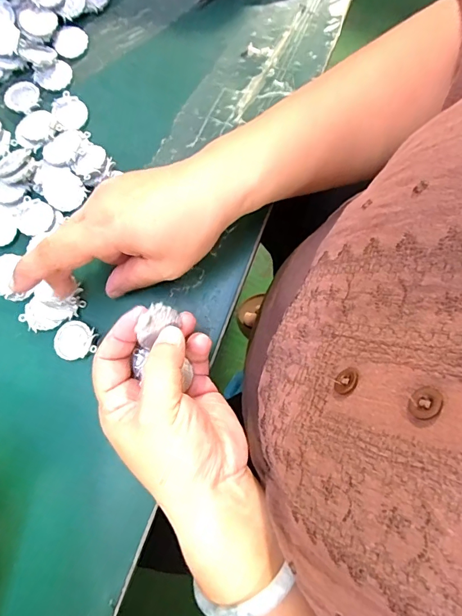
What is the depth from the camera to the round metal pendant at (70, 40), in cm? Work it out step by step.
Edge pixels: (53, 42), (88, 42)
Real size parallel to the image plane ~ 2.9 cm
Apparent size = 88 - 53 = 35 px
Focal length ~ 410 px
Depth = focal length * real size / apparent size = 410 * 2.9 / 35 = 34.0 cm
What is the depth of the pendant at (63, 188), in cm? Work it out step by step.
Edge pixels: (38, 167), (80, 206)
Real size parallel to the image plane ~ 4.2 cm
Apparent size = sqrt((80 - 38)**2 + (206 - 167)**2) = 57 px
Depth = focal length * real size / apparent size = 410 * 4.2 / 57 = 30.2 cm
